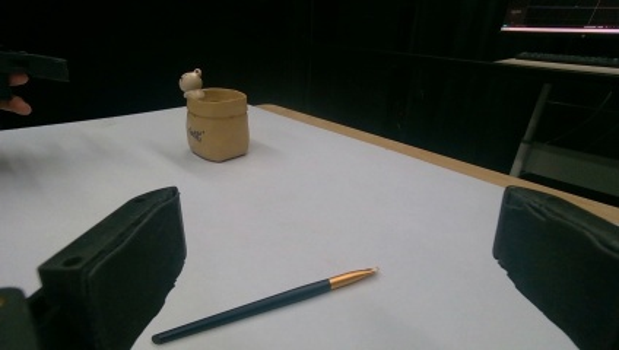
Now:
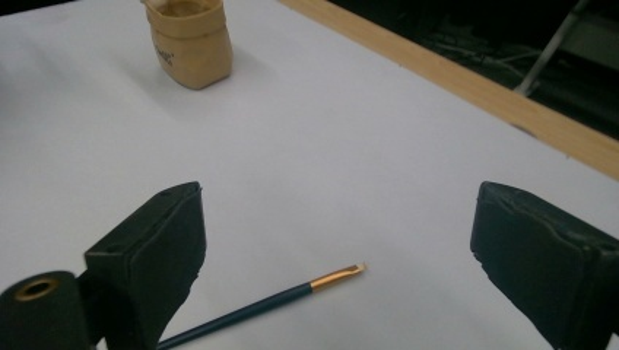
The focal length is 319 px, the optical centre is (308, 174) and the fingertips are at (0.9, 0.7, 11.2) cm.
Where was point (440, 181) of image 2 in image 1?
[439, 216]
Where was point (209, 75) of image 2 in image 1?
[231, 149]
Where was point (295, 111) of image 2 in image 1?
[304, 175]
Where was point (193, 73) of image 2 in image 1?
[218, 147]
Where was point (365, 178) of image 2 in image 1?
[370, 214]
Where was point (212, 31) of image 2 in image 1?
[237, 114]
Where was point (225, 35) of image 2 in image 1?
[246, 121]
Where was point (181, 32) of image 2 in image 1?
[213, 113]
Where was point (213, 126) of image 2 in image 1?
[233, 183]
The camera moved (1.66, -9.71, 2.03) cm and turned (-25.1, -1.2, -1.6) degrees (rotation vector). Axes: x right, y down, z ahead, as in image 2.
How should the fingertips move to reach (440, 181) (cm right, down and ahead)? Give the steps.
Match in image 1: (439, 216)
Lens distortion: small
Without the rotation = (439, 216) rotated by (25.1, 1.2, 1.6) degrees = (453, 77)
Parallax in y = 77 − 181 = -104 px
Pixels from centre = 77 − 174 = -97 px
Depth = (focal length × move down − pixels from centre × move ahead) ÷ parallax = (319 × (-9.71) − (-97) × 2.03) ÷ (-104) = (-3097.49 − (-196.91)) ÷ (-104) = -2900.58 ÷ (-104) = 27.9 cm
Right of the camera = (x − centre x) × depth ÷ focal length = (440 − 308) × 27.9 ÷ 319 = 11.5 cm
Down from the camera = (y − centre y) × depth ÷ focal length = (181 − 174) × 27.9 ÷ 319 = 0.6 cm
From the fingertips = (right, down, depth) − fingertips = (11.5, 0.6, 27.9) − (0.9, 0.7, 11.2) = (10.6, -0.1, 16.7) cm
Between the fingers? no
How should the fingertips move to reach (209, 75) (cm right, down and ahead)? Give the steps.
Match in image 1: (231, 149)
Lens distortion: small
Without the rotation = (231, 149) rotated by (25.1, 1.2, 1.6) degrees = (230, -9)
Parallax in y = -9 − 75 = -84 px
Pixels from centre = -9 − 174 = -183 px
Depth = (focal length × move down − pixels from centre × move ahead) ÷ parallax = (319 × (-9.71) − (-183) × 2.03) ÷ (-84) = (-3097.49 − (-371.49)) ÷ (-84) = -2726 ÷ (-84) = 32.5 cm
Right of the camera ≈ -10.2 cm
Down from the camera ≈ -10.2 cm
From the fingertips = (right, down, depth) − fingertips = (-10.2, -10.2, 32.5) − (0.9, 0.7, 11.2) = (-11.1, -10.9, 21.3) cm
Between the fingers? no
